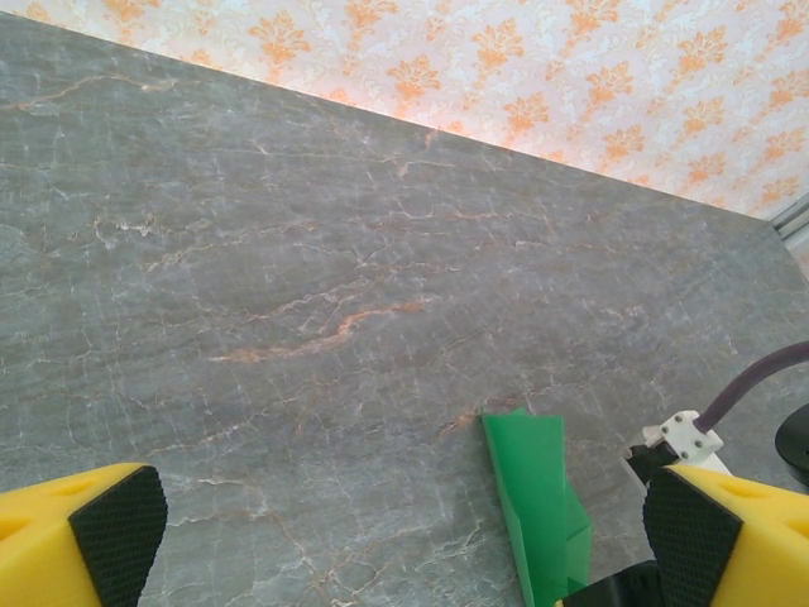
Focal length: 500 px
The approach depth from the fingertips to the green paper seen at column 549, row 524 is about 0.16 m.
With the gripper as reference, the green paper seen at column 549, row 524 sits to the right.
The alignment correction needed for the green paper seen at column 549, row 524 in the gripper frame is 0.10 m right and 0.20 m down.
